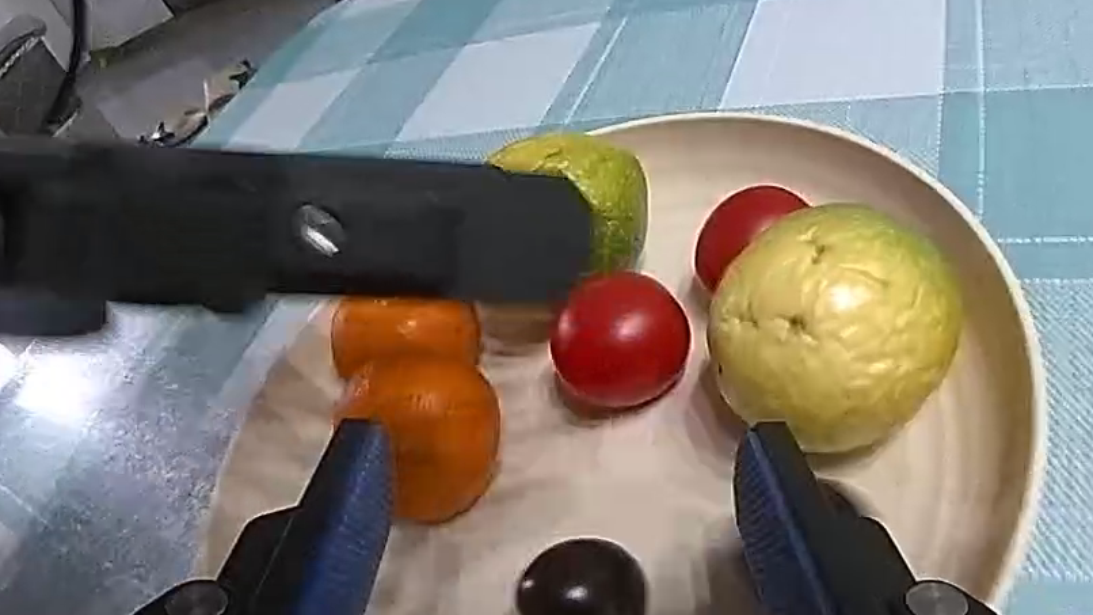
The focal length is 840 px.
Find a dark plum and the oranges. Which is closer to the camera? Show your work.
Dark plum: pixel (579, 604), depth: about 13.6 cm
Oranges: pixel (437, 435), depth: about 16.8 cm
Comparison: 13.6 < 16.8
Closer: dark plum
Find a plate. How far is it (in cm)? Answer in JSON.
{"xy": [1013, 331], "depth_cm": 13.5}
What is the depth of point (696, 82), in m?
0.275
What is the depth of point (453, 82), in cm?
34.3
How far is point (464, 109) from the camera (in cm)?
32.3
